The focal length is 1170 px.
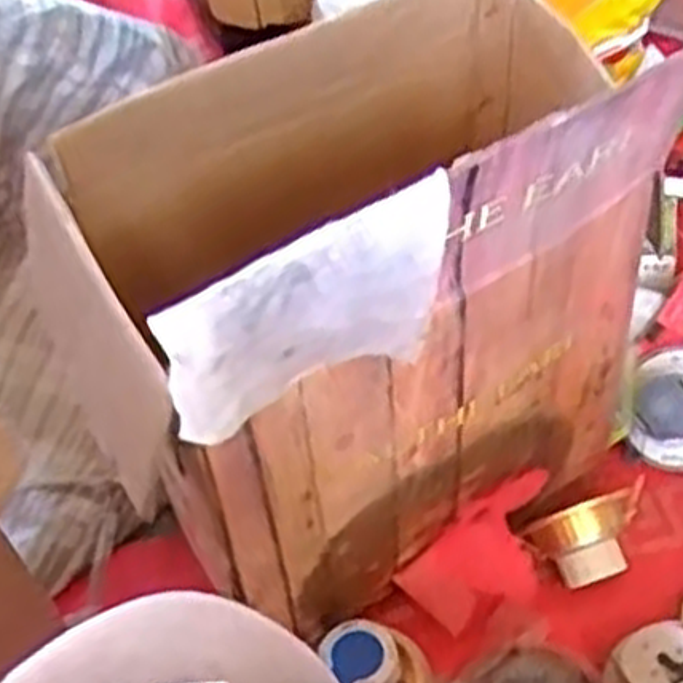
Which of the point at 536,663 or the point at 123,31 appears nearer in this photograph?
the point at 536,663

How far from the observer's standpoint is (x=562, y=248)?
63.8 cm

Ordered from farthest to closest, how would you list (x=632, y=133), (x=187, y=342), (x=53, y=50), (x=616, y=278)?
(x=53, y=50), (x=616, y=278), (x=632, y=133), (x=187, y=342)

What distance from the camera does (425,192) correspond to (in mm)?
501

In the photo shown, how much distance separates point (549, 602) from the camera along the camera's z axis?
86.9cm

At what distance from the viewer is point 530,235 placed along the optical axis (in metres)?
0.600

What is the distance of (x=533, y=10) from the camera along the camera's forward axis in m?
0.762

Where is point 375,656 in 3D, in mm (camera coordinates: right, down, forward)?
(24, 220, 804)

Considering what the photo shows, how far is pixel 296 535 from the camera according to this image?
27.96 inches

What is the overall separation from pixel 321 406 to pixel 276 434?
29 millimetres

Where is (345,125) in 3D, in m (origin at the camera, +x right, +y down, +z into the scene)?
(0.003, -0.152, 0.833)

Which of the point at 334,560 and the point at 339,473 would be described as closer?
the point at 339,473

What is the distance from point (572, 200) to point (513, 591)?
0.349 m

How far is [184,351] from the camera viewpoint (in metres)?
0.485

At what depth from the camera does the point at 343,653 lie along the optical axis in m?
0.807

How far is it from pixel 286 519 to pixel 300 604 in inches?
5.10

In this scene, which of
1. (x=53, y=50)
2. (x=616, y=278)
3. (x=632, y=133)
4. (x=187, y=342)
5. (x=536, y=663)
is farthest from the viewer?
(x=53, y=50)

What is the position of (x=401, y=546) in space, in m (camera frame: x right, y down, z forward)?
(0.041, 0.141, 0.796)

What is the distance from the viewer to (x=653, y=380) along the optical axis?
92.4 cm

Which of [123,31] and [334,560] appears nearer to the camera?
[334,560]

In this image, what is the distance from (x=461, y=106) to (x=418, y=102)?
35mm

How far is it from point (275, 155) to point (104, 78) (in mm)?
275

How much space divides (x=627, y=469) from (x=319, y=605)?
287 millimetres
